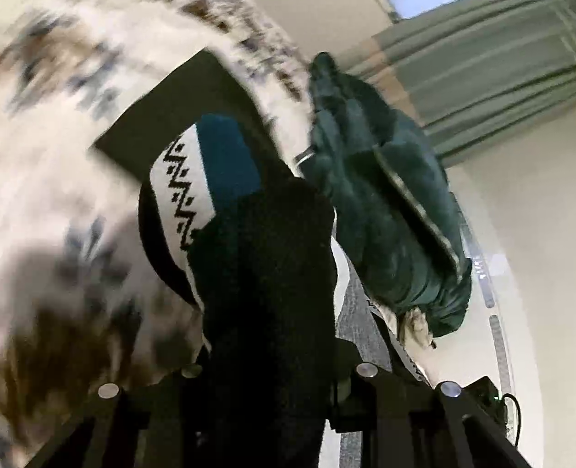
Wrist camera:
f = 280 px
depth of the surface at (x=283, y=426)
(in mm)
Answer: About 63 mm
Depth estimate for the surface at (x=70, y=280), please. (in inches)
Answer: About 6 in
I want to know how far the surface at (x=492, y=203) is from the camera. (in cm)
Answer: About 110 cm
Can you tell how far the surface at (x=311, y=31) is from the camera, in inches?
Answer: About 42 in
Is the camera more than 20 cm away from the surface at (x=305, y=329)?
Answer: No
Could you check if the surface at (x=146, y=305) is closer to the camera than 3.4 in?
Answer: No
